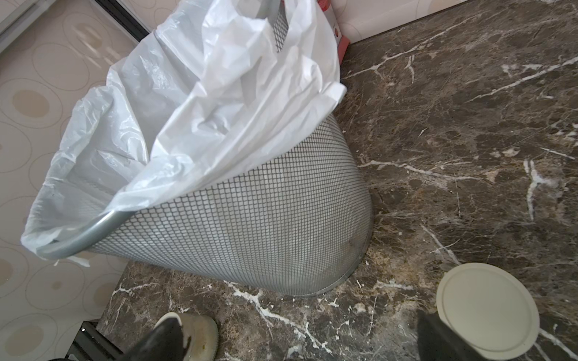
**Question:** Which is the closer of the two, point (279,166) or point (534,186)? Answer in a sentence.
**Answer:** The nearer to the camera, of point (279,166) and point (534,186), is point (279,166).

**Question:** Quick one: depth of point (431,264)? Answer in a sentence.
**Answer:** Point (431,264) is at a depth of 10.9in.

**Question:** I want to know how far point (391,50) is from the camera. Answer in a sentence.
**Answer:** The distance from the camera to point (391,50) is 19.4in.

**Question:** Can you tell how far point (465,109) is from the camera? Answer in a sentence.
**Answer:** Point (465,109) has a depth from the camera of 13.6in.

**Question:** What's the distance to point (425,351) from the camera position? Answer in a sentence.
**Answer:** From where the picture was taken, point (425,351) is about 3.4in away.

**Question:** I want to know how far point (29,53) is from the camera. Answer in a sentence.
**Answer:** The distance between the lens and point (29,53) is 23.8in.

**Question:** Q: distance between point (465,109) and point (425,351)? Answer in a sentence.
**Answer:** The 3D distance between point (465,109) and point (425,351) comes to 14.4in.

